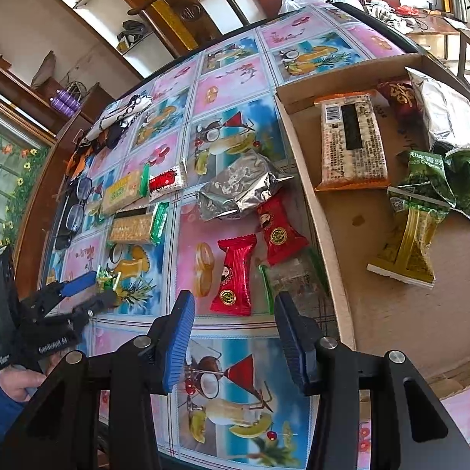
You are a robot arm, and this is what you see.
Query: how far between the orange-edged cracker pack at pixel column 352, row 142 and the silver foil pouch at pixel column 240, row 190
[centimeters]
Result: ~11.0 cm
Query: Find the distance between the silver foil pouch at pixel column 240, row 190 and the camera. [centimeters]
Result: ~20.9 cm
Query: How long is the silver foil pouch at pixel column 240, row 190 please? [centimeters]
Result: ~8.4 cm
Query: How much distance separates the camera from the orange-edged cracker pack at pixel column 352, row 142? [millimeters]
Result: ~174 mm
